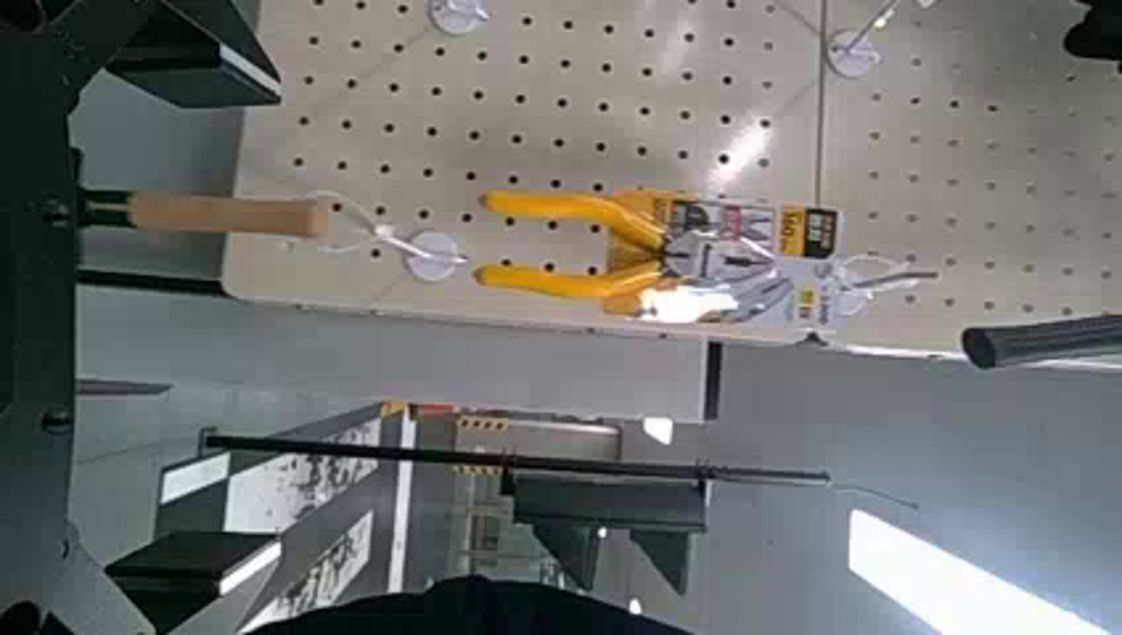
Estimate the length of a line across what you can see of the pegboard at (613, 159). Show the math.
True size ~ 39.5 cm
Opposite edges: (244, 140), (814, 170)
Apparent size = sqrt((814 - 244)**2 + (170 - 140)**2) = 571 px
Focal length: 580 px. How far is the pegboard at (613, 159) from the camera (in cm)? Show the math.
Distance from the camera = focal length * true size / apparent size = 580 * 39.5 / 571 = 40.1 cm
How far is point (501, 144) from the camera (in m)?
0.393
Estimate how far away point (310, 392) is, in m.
0.408
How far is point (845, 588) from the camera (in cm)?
257.6
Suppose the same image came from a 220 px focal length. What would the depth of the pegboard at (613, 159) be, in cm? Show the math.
Distance from the camera = focal length * true size / apparent size = 220 * 39.5 / 571 = 15.2 cm
